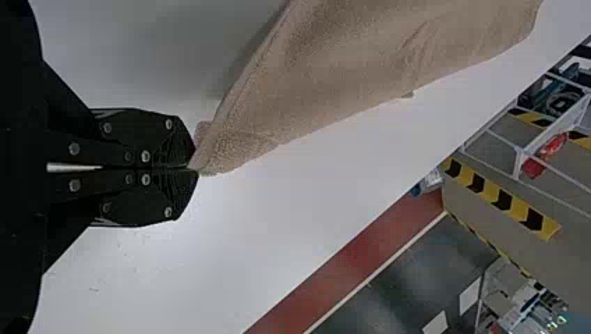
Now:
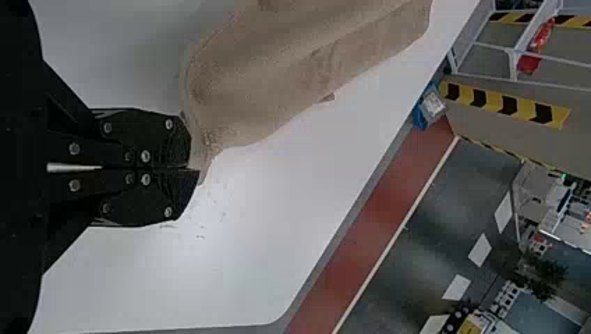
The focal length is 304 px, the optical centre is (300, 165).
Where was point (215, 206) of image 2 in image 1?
[127, 261]
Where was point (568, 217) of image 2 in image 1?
[529, 319]
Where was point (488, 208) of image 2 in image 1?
[456, 286]
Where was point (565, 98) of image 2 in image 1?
[559, 212]
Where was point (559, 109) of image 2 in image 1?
[551, 221]
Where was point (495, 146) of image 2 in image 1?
[479, 234]
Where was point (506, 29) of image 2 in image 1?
[521, 127]
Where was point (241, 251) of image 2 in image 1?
[150, 312]
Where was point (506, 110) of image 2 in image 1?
[500, 204]
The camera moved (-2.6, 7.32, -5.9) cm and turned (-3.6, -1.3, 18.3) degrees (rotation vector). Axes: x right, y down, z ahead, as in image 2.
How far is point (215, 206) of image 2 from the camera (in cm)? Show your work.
Match in image 1: (127, 261)
Lens distortion: small
Without the rotation = (127, 261) rotated by (3.6, 1.3, -18.3) degrees = (174, 286)
Shift in y = 286 − 206 = 80 px
Pixels from centre = 286 − 165 = 121 px
Depth = (focal length × move down − pixels from centre × move ahead) ÷ shift = (304 × 7.32 − 121 × (-5.9)) ÷ 80 = (2225.28 − (-713.9)) ÷ 80 = 2939.18 ÷ 80 = 36.7 cm
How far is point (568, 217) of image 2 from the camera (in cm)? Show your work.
Match in image 1: (529, 319)
Lens distortion: small
Without the rotation = (529, 319) rotated by (3.6, 1.3, -18.3) degrees = (569, 219)
Shift in y = 219 − 217 = 2 px, too small to triangulate
Estimated depth ≈ 978.7 cm
